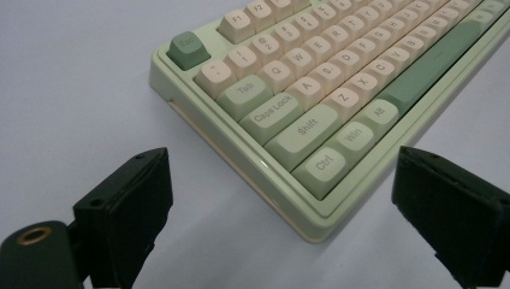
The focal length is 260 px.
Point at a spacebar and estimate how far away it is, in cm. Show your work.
Position in the image: (411, 84)
Edges: (423, 55), (442, 74)
Size in pixels = sqrt((442 - 423)**2 + (74 - 55)**2) = 27 px
Real size ~ 1.7 cm
Distance from the camera = focal length * real size / size in pixels = 260 * 1.7 / 27 = 16.4 cm
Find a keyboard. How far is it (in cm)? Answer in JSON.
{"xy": [307, 82], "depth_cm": 14.6}
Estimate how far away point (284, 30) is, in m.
0.165
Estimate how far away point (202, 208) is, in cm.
13.4
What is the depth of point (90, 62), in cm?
19.4
